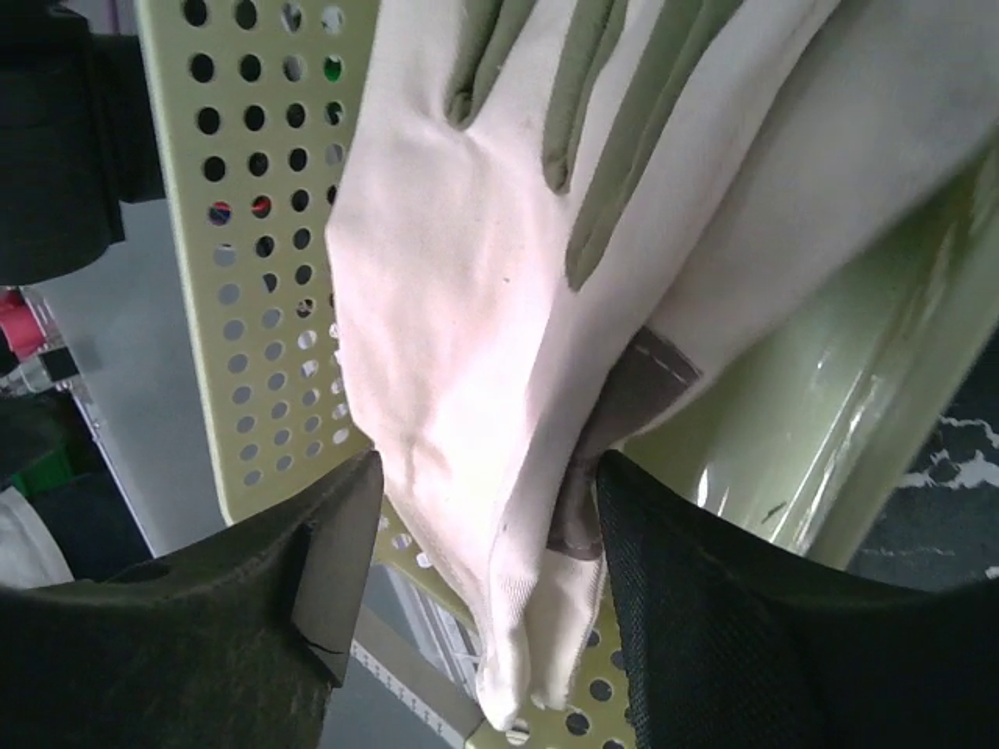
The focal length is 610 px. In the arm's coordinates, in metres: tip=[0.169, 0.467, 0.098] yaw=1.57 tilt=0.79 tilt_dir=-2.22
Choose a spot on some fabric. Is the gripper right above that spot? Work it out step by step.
Fabric: at (479, 354)
Going straight down, the gripper lands at: (635, 367)
Gap right in the image ≈ -0.035 m
Gap up in the image ≈ 0.008 m
Image right, in the arm's axes = (cos(yaw), sin(yaw)) = (cos(1.57), sin(1.57)) = (0.001, 1.000)
Image up, in the arm's axes = (-sin(yaw), cos(yaw)) = (-1.000, 0.001)
Move = gap right × image right + gap up × image up = -0.035 × (0.001, 1.000) + 0.008 × (-1.000, 0.001) = (-0.008, -0.035) m
New position = tip + move = (0.169, 0.467) + (-0.008, -0.035) = (0.161, 0.432) m
Length of the move = √((-0.008)² + (-0.035)²) = 0.036 m
Lined up (within 0.02 m)? 0.036 ≥ 0.02, so no
